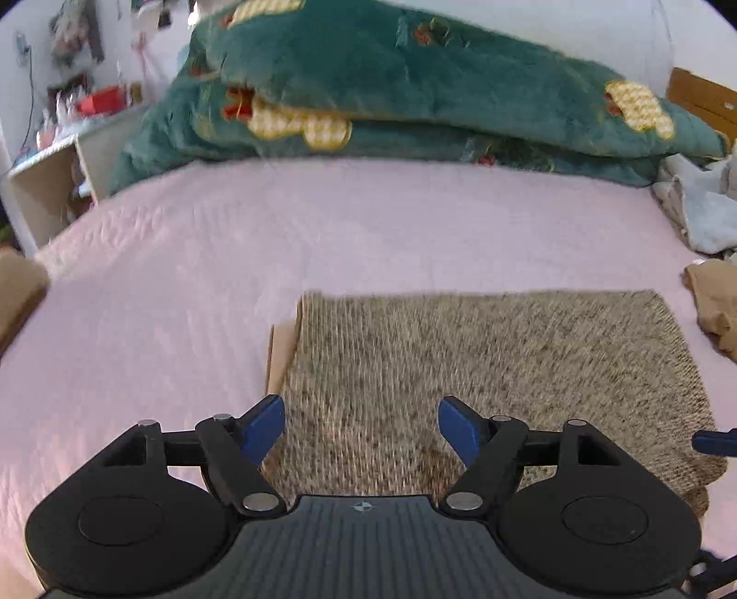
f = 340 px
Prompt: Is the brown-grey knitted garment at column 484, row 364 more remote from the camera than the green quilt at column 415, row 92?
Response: No.

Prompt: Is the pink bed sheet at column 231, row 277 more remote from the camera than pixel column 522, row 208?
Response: No.

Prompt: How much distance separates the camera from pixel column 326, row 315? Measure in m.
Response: 0.248 m.

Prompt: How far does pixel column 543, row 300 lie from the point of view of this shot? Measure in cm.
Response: 26.2 cm.

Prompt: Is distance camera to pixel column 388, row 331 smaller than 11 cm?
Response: No.

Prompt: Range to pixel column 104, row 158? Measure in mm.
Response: 879 mm.

